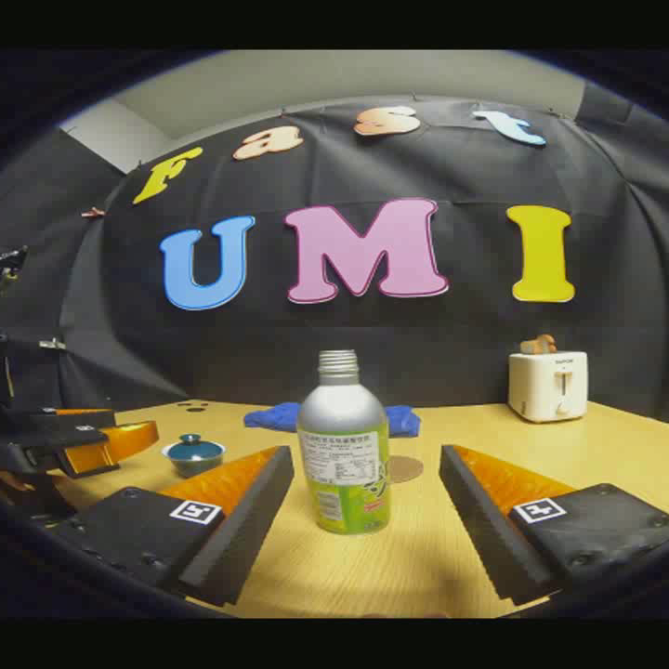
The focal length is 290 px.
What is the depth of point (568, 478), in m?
0.243
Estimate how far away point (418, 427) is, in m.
0.523
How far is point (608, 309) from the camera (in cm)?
55.9
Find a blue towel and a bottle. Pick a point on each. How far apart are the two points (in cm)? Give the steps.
Blue towel: pixel (275, 419), depth ≈ 56.6 cm
Bottle: pixel (341, 412), depth ≈ 17.5 cm
Gap across the image ≈ 21.4 cm
Depth gap = 56.6 - 17.5 = 39.1 cm
Straight-line distance = √(gap across the image² + depth gap²) = √(21.4² + 39.1²) = 44.6 cm
